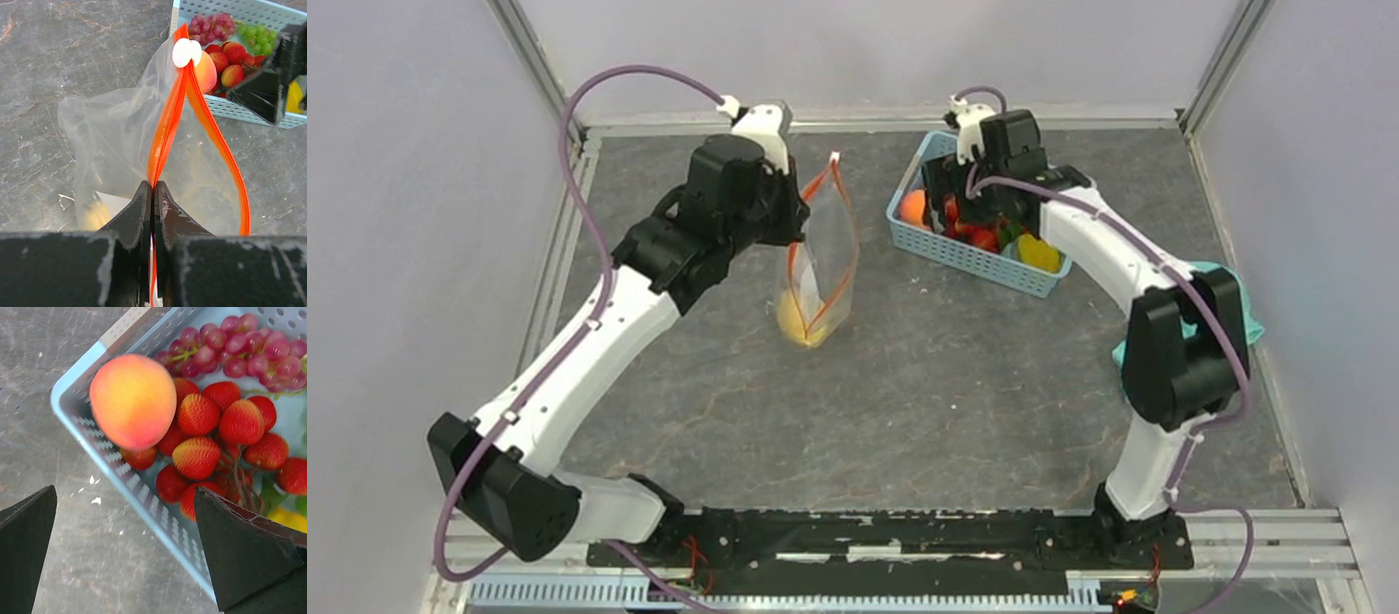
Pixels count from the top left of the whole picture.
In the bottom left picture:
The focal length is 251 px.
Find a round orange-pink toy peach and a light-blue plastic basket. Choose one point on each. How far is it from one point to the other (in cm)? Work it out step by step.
Round orange-pink toy peach: pixel (132, 400), depth: about 19.0 cm
Light-blue plastic basket: pixel (71, 412), depth: about 21.9 cm
Offset in the image plane: about 5.3 cm
Depth offset = 21.9 - 19.0 = 2.9 cm
Straight-line distance = sqrt(offset in the image plane^2 + depth offset^2) = sqrt(5.3^2 + 2.9^2) = 6.0 cm
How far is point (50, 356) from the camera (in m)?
0.290
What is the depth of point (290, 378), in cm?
20.8
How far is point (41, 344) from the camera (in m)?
0.291
